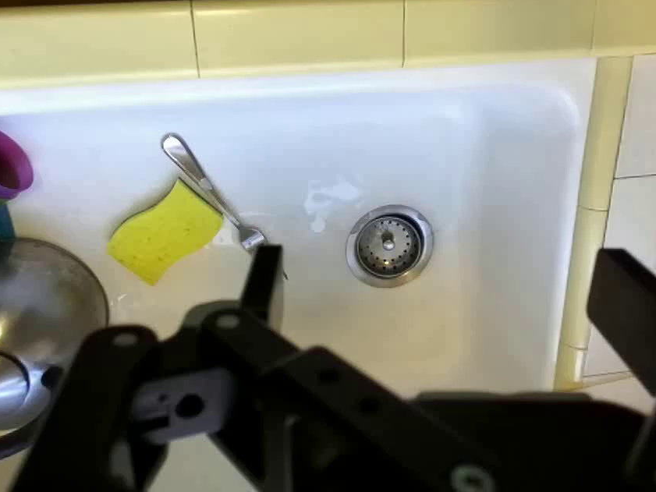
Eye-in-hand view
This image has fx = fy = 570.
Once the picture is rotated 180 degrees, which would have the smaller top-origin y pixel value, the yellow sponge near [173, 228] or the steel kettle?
the steel kettle

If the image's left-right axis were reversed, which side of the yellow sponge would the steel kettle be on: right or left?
right

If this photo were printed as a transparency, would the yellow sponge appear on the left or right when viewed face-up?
left

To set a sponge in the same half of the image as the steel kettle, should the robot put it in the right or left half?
left

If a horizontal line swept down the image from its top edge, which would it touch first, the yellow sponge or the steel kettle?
the yellow sponge

